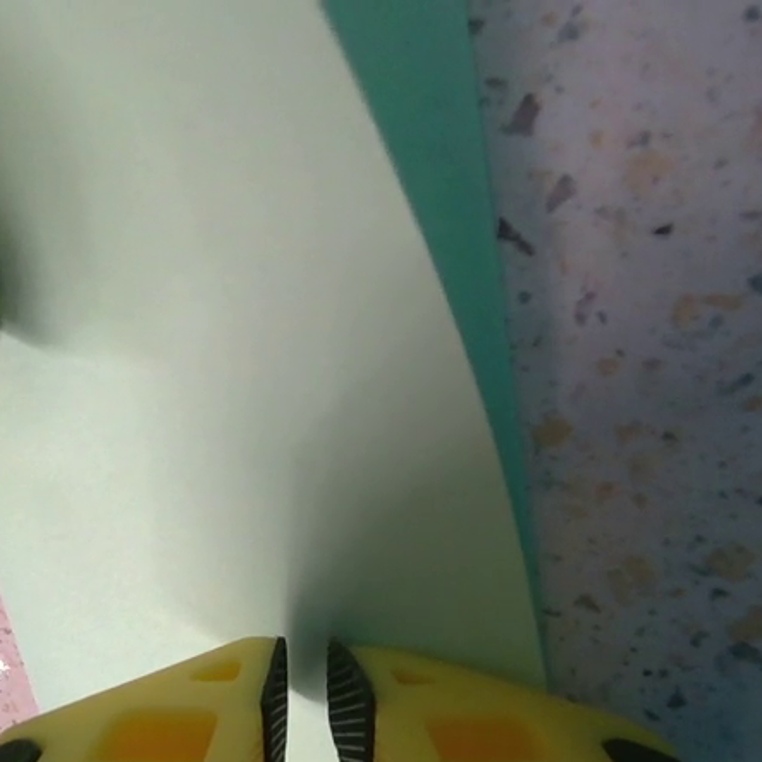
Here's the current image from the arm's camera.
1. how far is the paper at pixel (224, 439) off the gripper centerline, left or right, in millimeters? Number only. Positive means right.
-12
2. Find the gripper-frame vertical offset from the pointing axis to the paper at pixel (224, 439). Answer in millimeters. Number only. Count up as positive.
32
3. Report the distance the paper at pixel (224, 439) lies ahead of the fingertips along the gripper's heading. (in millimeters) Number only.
7
